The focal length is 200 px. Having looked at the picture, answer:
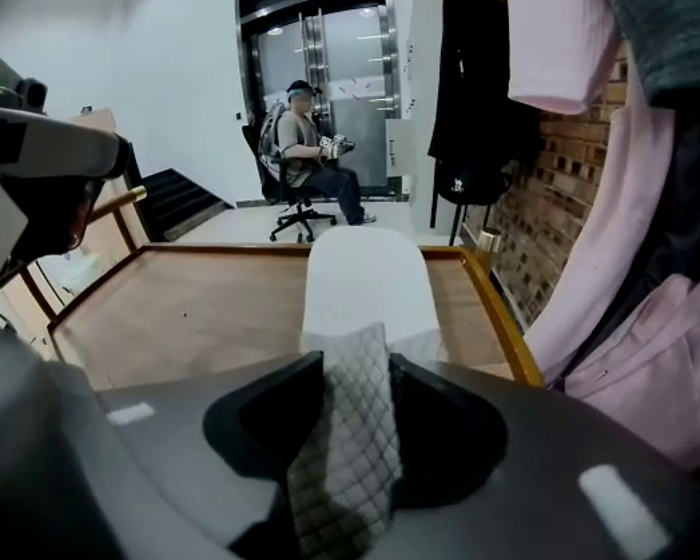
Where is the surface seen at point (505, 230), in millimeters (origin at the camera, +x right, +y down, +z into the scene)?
(823, -244, 874)

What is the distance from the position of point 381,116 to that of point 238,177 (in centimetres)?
214.5

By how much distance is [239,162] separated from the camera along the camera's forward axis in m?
2.363

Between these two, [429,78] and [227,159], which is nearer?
[429,78]

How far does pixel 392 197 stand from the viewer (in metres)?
2.369

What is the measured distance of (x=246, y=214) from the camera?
2.681 m

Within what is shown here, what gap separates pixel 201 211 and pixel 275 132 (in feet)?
7.336

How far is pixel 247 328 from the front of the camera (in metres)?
0.201

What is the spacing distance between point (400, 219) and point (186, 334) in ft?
6.582

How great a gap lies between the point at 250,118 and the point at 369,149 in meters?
1.619

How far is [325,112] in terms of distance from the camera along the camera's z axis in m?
1.919

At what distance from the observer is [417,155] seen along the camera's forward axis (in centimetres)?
122.9

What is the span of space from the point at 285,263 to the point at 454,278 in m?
0.225

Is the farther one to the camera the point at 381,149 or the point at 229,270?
the point at 381,149

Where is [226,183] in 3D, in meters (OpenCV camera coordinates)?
(-1.909, -1.415, 2.606)

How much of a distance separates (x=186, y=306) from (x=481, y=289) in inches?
14.05

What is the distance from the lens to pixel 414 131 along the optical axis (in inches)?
45.11

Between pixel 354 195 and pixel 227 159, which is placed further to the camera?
pixel 227 159

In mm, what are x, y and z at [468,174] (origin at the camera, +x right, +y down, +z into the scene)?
(474, -415, 661)

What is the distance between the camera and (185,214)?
2.437m

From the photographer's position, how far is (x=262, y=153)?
1391mm

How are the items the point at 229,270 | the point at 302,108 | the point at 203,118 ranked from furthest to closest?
1. the point at 203,118
2. the point at 302,108
3. the point at 229,270

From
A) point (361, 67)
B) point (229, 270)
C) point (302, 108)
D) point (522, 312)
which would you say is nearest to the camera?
point (229, 270)
